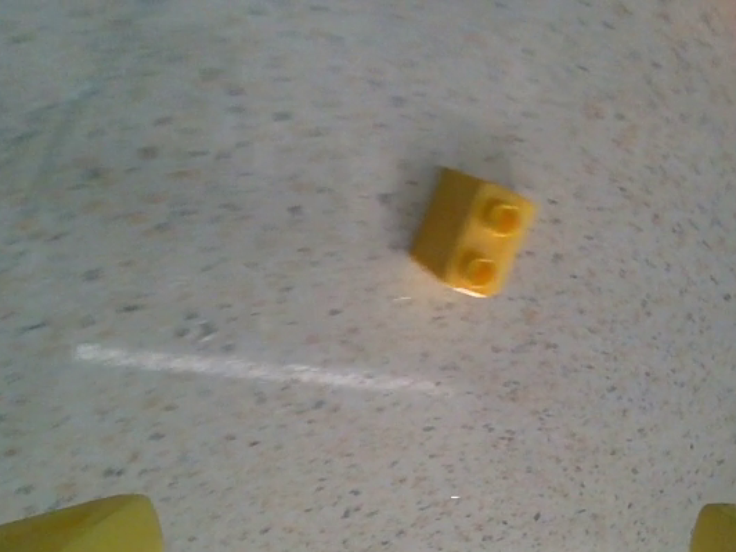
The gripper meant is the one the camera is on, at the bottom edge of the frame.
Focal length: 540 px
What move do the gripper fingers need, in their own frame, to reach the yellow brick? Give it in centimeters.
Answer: right 1.3, up 2.8, forward 8.1
